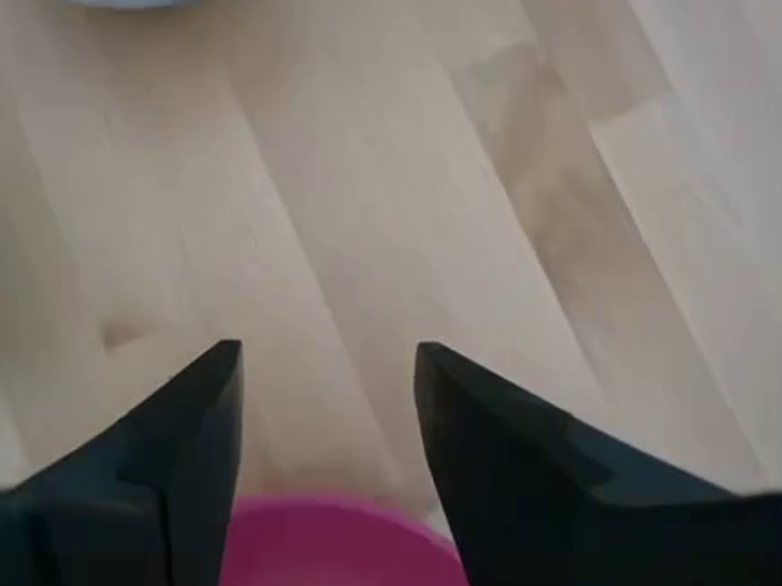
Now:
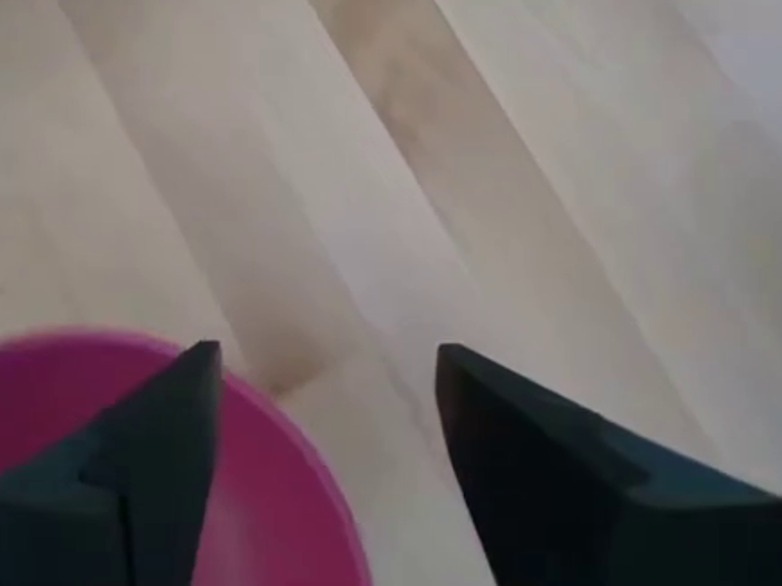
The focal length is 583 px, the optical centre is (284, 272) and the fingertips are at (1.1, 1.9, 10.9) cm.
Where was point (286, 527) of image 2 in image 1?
out of view
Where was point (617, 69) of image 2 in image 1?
[765, 224]
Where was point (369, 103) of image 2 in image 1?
[525, 234]
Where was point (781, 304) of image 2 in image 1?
out of view
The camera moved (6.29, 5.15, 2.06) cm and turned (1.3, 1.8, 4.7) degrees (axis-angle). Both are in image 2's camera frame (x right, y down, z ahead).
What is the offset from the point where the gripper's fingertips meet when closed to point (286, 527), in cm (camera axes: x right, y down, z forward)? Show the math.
Match in image 1: out of view, so can't triangulate
Estimated depth ≈ 19.1 cm
Right of the camera = (x − centre x) × depth ÷ focal length = (286 − 284) × 19.1 ÷ 583 = 0.1 cm
Down from the camera = (y − centre y) × depth ÷ focal length = (527 − 272) × 19.1 ÷ 583 = 8.4 cm
From the fingertips = (right, down, depth) − fingertips = (0.1, 8.4, 19.1) − (1.1, 1.9, 10.9) = (-1.0, 6.5, 8.2) cm
Would the fingertips close on that exact spot? no
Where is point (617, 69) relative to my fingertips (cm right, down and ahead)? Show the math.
Match in image 1: (765, 224)
Lens distortion: small
Without the rotation = (765, 224) rotated by (-1.3, -1.8, -4.7) degrees = (729, 201)
Disparity in y = 201 − 69 = 132 px
Pixels from centre = 201 − 272 = -71 px
Depth = (focal length × move down − pixels from centre × move ahead) ÷ disparity = (583 × 5.15 − (-71) × 2.06) ÷ 132 = (3002.45 − (-146.26)) ÷ 132 = 3148.71 ÷ 132 = 23.9 cm
Right of the camera ≈ 13.8 cm
Down from the camera ≈ -8.4 cm
From the fingertips = (right, down, depth) − fingertips = (13.8, -8.4, 23.9) − (1.1, 1.9, 10.9) = (12.7, -10.3, 13.0) cm
Would the fingertips close on that exact spot? no
